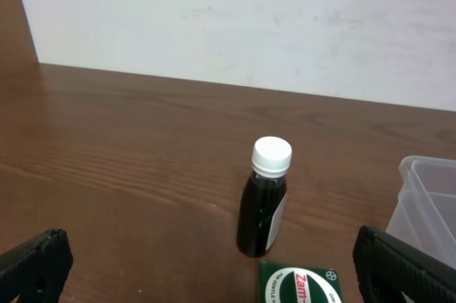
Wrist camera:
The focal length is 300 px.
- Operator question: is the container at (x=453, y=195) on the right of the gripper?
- Yes
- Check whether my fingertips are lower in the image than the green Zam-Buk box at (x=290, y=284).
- No.
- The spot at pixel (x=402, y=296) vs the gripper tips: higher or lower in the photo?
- The spot at pixel (x=402, y=296) is lower in the photo.
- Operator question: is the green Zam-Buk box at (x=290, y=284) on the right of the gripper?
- Yes
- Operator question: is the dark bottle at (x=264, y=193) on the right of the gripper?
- Yes
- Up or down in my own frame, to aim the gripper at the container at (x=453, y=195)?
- The gripper should go down.
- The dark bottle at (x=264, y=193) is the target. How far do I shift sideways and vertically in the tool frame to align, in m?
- You'd move 0.047 meters right and 0.076 meters down.
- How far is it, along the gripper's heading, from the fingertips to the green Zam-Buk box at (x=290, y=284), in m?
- About 0.084 meters.
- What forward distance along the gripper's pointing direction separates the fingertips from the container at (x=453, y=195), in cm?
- Around 14.6 centimeters forward.
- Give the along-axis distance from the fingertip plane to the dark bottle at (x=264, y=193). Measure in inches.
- About 5.0 inches, forward only.
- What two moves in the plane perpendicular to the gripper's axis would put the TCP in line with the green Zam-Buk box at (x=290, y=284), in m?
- Shift 0.065 meters right and 0.129 meters down.
